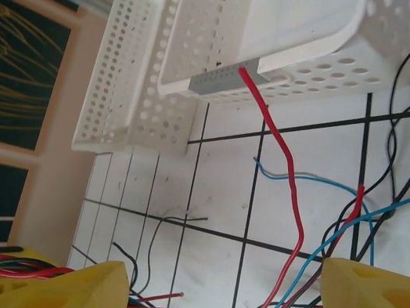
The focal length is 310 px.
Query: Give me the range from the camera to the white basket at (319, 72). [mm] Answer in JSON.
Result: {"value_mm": 194}
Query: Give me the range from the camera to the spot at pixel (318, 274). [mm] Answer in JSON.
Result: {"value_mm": 206}
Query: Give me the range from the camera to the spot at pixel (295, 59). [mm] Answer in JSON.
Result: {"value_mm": 166}
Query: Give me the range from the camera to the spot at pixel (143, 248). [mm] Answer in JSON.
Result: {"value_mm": 413}
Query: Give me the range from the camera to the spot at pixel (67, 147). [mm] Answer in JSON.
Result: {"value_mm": 738}
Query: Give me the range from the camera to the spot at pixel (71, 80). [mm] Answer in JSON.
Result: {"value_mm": 755}
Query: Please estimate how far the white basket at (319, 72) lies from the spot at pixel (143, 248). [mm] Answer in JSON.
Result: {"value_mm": 322}
